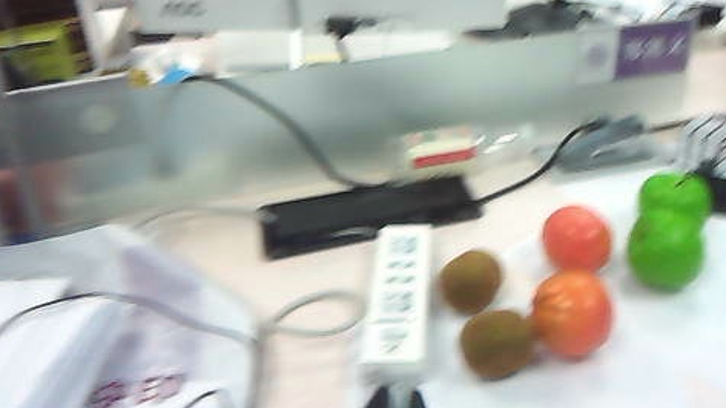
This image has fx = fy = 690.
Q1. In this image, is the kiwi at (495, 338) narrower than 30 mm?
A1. No

